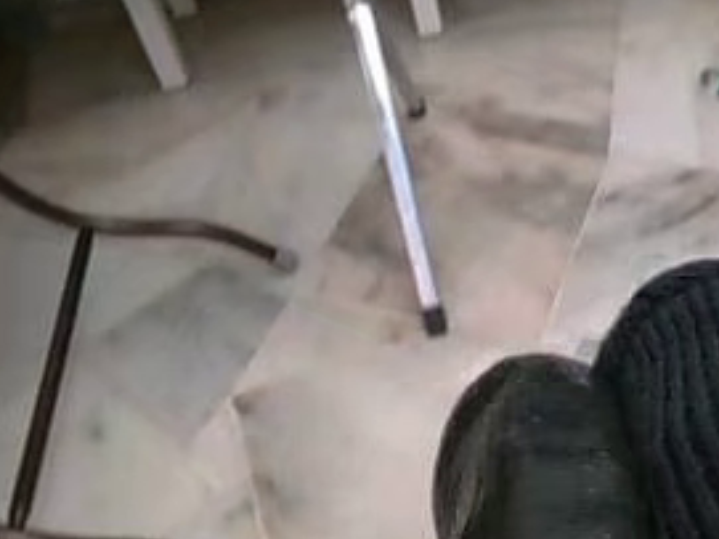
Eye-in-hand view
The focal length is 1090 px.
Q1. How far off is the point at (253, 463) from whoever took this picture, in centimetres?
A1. 110.3 cm

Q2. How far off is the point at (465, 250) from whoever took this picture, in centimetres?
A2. 126.9 cm

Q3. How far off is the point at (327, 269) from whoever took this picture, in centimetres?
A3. 130.4 cm

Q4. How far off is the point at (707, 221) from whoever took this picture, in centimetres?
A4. 120.2 cm

